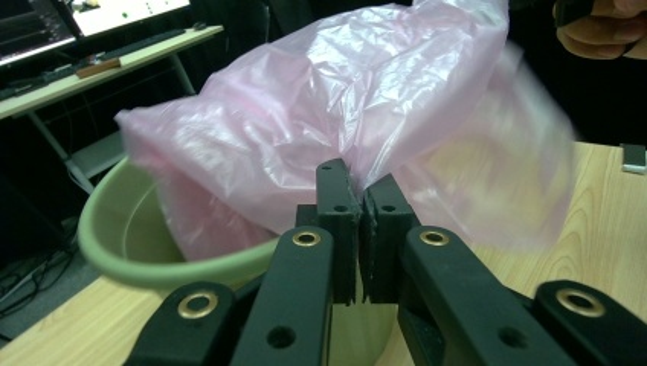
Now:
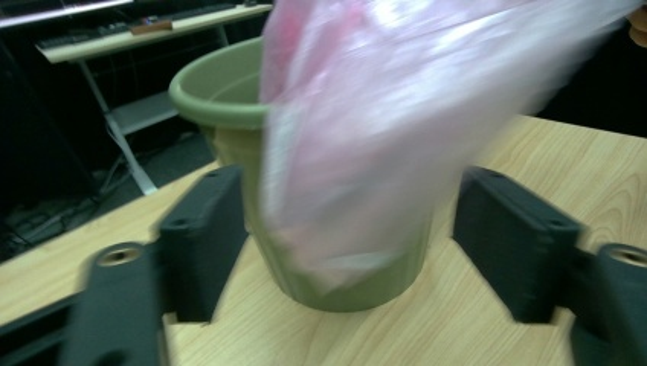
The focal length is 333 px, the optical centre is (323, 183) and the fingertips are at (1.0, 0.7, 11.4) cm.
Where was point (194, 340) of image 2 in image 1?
out of view
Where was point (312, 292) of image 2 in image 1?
out of view
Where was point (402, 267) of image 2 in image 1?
[366, 347]
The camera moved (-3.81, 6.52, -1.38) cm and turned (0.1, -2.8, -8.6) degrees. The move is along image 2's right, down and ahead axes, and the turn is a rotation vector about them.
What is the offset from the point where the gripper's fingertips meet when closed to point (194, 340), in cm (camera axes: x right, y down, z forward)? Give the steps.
In image 1: out of view, so can't triangulate
Depth ≈ 28.0 cm
Right of the camera ≈ -11.0 cm
Down from the camera ≈ 13.4 cm
From the fingertips = (right, down, depth) - fingertips = (-11.0, 13.4, 28.0) - (1.0, 0.7, 11.4) = (-12.0, 12.7, 16.6) cm
Would the fingertips close on that exact spot? no
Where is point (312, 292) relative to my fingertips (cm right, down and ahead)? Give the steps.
In image 1: out of view, so can't triangulate
Depth ≈ 27.6 cm
Right of the camera = (x - centre x) * depth / focal length = (312 - 323) * 27.6 / 333 = -0.9 cm
Down from the camera = (y - centre y) * depth / focal length = (292 - 183) * 27.6 / 333 = 9.0 cm
From the fingertips = (right, down, depth) - fingertips = (-0.9, 9.0, 27.6) - (1.0, 0.7, 11.4) = (-1.9, 8.3, 16.2) cm
Would the fingertips close on that exact spot? no
